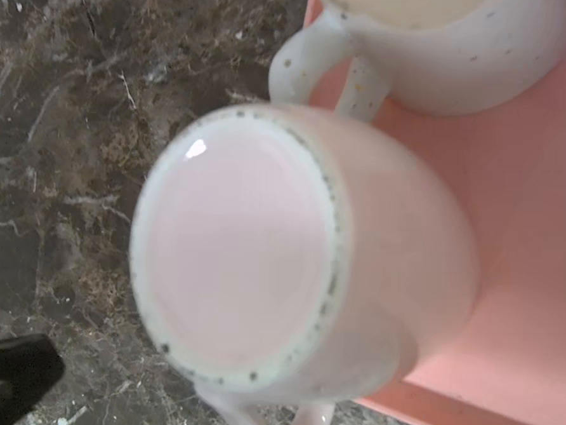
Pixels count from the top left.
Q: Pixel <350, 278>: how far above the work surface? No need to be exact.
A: 104 millimeters.
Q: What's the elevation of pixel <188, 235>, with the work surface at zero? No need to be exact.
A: 106 millimeters.
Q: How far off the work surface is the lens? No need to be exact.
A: 174 millimeters.
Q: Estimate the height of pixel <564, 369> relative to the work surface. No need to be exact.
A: 0 millimeters.
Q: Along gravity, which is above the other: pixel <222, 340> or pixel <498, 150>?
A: Pixel <222, 340>.
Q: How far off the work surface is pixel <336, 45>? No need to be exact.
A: 56 millimeters.
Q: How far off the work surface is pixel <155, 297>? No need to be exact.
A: 107 millimeters.
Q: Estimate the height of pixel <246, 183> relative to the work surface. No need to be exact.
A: 106 millimeters.
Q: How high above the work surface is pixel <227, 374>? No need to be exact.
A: 107 millimeters.
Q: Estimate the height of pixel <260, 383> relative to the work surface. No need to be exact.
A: 106 millimeters.
